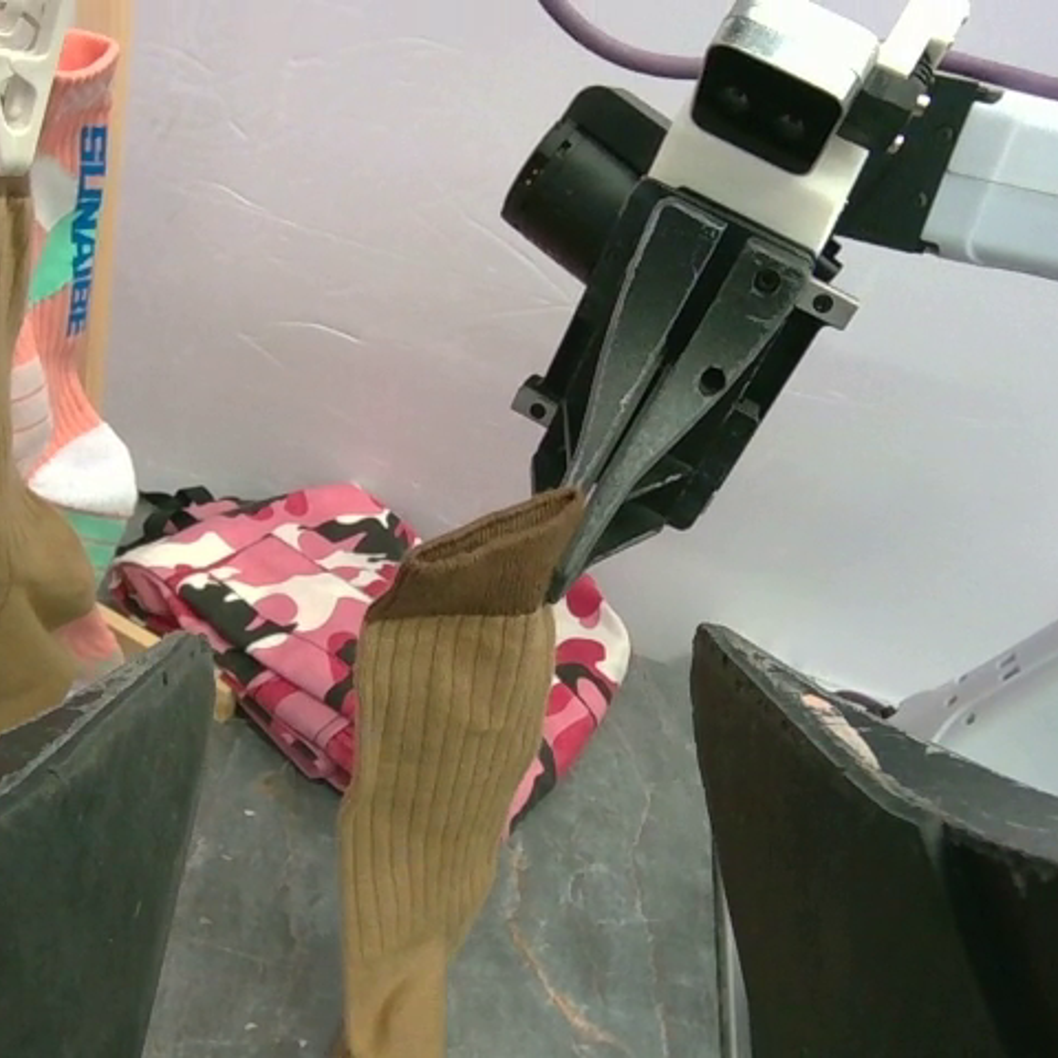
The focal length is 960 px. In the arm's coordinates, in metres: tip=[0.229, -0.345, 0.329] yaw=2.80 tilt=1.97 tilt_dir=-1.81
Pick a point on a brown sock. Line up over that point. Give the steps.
Brown sock: pixel (457, 629)
Spot straight below the gripper: below the image
Error right in the image ≈ 0.013 m
Error up in the image ≈ 0.097 m
Image right, in the arm's axes = (cos(yaw), sin(yaw)) = (cos(2.80), sin(2.80)) = (-0.942, 0.335)
Image up, in the arm's axes = (-sin(yaw), cos(yaw)) = (-0.335, -0.942)
Move = error right × image right + error up × image up = 0.013 × (-0.942, 0.335) + 0.097 × (-0.335, -0.942) = (-0.045, -0.087) m
Goal = tip + move = (0.229, -0.345) + (-0.045, -0.087) = (0.184, -0.432) m
Distance to move = √((-0.045)² + (-0.087)²) = 0.098 m
Lined up to begin with (within 0.02 m)? 0.098 ≥ 0.02, so no
